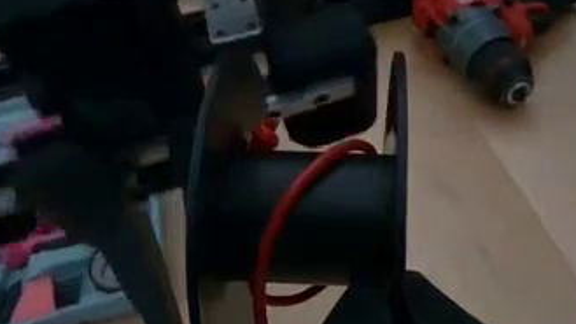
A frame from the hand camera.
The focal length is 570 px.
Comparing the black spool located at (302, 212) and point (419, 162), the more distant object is point (419, 162).
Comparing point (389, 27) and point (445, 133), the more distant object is point (389, 27).
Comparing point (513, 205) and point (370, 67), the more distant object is point (513, 205).
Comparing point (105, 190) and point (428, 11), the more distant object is point (428, 11).
